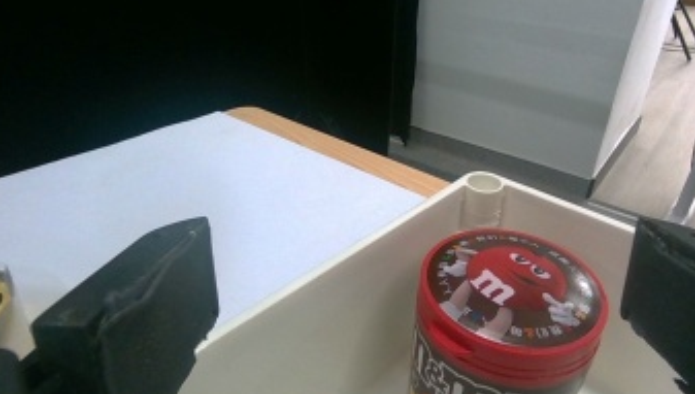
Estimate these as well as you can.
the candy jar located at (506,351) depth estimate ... 129 mm
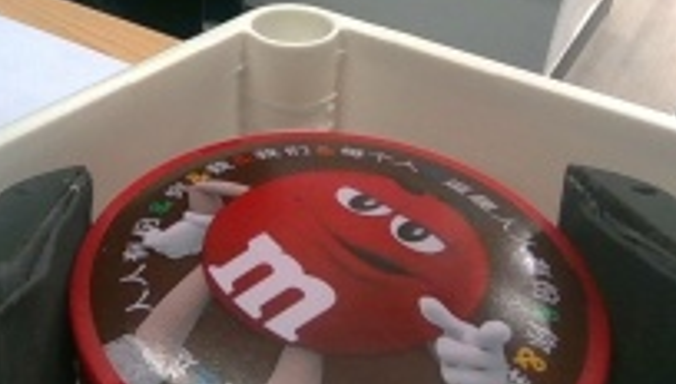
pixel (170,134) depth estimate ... 124 mm
